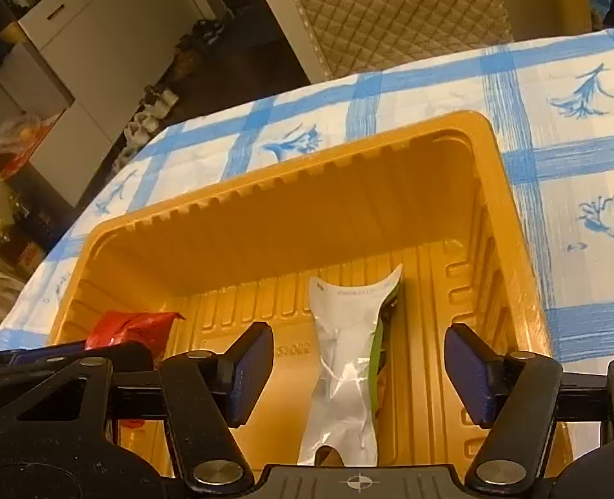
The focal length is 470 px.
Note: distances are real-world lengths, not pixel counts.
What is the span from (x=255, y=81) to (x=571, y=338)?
2.235m

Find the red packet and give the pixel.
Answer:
(131, 330)

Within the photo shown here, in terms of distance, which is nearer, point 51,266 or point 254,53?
point 51,266

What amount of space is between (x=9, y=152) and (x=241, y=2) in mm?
1835

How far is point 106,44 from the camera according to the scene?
2.178m

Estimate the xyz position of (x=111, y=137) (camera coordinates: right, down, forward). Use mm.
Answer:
(-995, -543, 2252)

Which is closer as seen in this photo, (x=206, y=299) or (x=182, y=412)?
(x=182, y=412)

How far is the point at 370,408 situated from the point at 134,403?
0.137 meters

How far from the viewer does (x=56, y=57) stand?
1.909m

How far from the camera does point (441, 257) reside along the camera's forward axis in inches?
10.30

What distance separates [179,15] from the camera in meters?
2.665

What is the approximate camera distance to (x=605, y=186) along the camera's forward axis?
0.238 meters

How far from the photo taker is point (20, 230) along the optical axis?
199.3cm

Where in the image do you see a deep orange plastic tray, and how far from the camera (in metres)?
[296,191], 0.266 metres

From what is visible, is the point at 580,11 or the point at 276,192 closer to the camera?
the point at 276,192

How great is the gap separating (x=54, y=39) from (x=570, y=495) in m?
2.433

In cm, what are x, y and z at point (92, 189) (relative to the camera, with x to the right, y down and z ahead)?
(-103.7, -27.1, 214.9)

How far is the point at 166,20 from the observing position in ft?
8.401

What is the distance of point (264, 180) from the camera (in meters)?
0.266
